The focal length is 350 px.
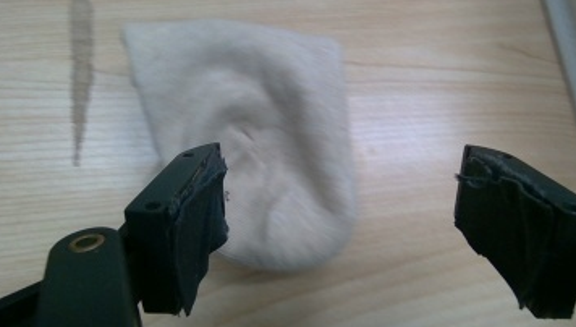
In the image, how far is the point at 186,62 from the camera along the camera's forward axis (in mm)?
157

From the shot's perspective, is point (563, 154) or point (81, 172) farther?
point (563, 154)

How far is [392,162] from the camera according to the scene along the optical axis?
0.162m

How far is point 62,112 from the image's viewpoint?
14.7 cm

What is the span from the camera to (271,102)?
15.9 centimetres

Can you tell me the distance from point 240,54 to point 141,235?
0.113 meters

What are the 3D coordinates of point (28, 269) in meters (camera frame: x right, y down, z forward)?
(-0.097, 0.040, 0.136)

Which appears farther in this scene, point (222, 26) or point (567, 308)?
point (222, 26)

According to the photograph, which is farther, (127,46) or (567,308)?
(127,46)

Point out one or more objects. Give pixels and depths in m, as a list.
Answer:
- small white cloth [245, 138]: 0.155 m

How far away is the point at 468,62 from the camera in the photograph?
0.177 metres

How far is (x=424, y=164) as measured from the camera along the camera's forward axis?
0.164 metres

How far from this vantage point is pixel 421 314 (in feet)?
0.496

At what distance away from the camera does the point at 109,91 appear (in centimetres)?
15.1

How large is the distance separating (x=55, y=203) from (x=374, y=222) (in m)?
0.131

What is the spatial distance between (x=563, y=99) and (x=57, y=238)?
25.0cm

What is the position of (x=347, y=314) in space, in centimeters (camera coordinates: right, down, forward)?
(2.5, 6.4, 14.7)

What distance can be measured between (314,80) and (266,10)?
41 mm
